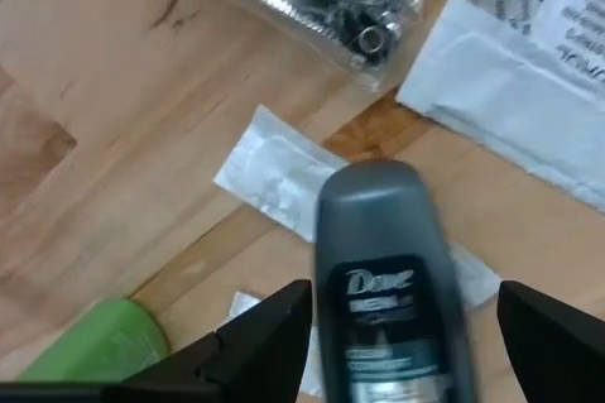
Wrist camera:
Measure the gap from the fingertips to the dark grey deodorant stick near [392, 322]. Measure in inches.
0.3 in
